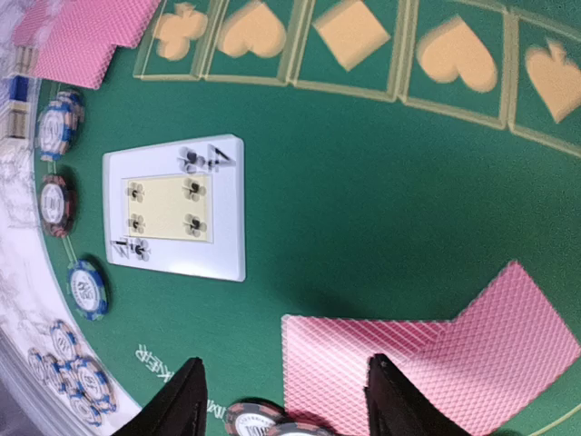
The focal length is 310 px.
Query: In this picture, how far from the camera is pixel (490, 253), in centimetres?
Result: 10.1 centimetres.
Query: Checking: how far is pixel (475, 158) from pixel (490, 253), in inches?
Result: 1.4 inches.
